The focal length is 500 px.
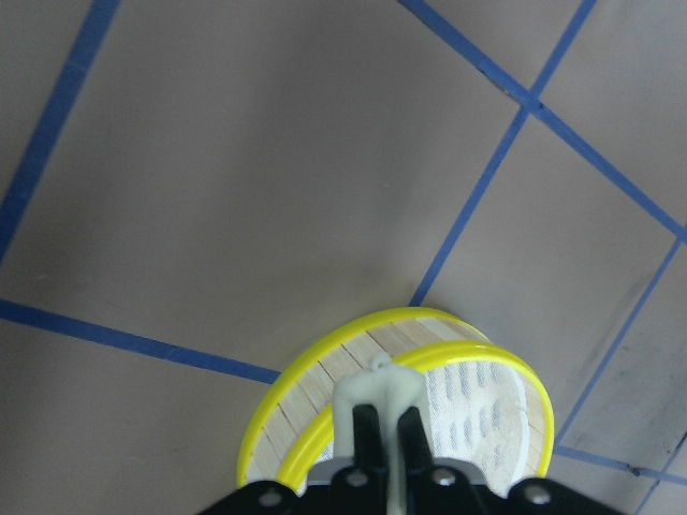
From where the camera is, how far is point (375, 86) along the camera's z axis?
28.6 cm

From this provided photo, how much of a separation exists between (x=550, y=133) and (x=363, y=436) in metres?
0.291

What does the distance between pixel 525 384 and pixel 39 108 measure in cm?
32.7

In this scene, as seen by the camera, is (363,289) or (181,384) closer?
(181,384)

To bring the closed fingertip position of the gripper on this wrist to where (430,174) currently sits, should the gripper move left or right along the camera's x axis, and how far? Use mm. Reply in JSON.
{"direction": "right", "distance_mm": 42}

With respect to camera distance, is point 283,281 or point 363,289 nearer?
point 283,281

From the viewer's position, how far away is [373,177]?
0.304 m

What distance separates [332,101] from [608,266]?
29.3cm

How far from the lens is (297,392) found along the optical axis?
12.12 inches

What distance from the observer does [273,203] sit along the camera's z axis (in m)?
0.283

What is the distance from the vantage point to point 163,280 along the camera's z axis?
0.271 m

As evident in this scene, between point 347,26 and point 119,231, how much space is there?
162 mm

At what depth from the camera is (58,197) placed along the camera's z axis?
23.7 centimetres

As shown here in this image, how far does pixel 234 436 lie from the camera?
324 mm

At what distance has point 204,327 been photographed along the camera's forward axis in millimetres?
290

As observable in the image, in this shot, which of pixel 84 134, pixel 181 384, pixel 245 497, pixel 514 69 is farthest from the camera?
pixel 514 69

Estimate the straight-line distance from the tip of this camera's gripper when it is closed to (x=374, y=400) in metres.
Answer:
0.014

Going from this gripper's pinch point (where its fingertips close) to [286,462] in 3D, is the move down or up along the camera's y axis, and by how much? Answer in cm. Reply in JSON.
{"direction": "down", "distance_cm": 5.7}

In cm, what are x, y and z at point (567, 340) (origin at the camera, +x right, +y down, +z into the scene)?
(19.3, 7.4, 43.7)

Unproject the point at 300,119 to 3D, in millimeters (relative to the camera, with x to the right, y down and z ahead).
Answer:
(-27, -76, 274)

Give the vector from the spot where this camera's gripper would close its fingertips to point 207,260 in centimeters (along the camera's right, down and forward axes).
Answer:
(-9.0, -5.6, 11.7)

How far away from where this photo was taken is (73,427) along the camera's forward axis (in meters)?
0.276

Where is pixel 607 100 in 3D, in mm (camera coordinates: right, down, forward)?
(190, -115, 364)

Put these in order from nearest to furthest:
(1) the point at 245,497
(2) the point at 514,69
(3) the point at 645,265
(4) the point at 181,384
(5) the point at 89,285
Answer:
(1) the point at 245,497, (5) the point at 89,285, (4) the point at 181,384, (2) the point at 514,69, (3) the point at 645,265

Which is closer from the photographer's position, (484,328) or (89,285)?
(89,285)

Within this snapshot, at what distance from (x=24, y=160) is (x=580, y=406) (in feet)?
1.606

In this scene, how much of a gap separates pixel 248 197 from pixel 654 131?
331 millimetres
